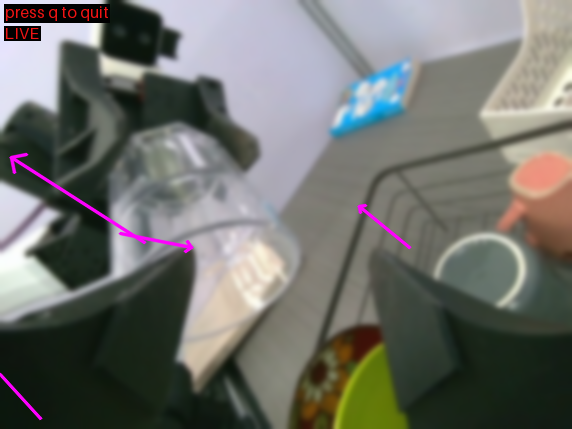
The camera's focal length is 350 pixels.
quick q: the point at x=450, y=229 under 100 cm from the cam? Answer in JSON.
{"value": true}
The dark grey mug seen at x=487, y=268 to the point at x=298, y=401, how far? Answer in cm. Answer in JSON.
{"value_cm": 17.9}
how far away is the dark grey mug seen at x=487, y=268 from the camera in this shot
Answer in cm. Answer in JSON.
{"value_cm": 26.7}
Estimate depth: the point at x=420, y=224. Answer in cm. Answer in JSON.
{"value_cm": 48.6}
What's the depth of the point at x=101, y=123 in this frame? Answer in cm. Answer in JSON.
{"value_cm": 17.7}
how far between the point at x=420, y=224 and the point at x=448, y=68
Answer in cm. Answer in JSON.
{"value_cm": 34.9}
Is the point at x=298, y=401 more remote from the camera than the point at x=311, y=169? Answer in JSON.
{"value": false}
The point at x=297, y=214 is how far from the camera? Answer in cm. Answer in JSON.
{"value_cm": 75.2}
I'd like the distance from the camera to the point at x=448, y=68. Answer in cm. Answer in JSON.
{"value_cm": 64.8}
